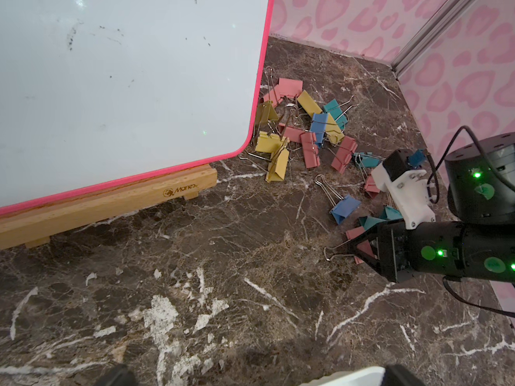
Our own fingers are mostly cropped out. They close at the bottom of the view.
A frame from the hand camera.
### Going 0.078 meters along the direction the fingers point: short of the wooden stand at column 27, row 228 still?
yep

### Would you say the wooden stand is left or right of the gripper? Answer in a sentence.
For alignment with the wooden stand, the direction of travel is left.

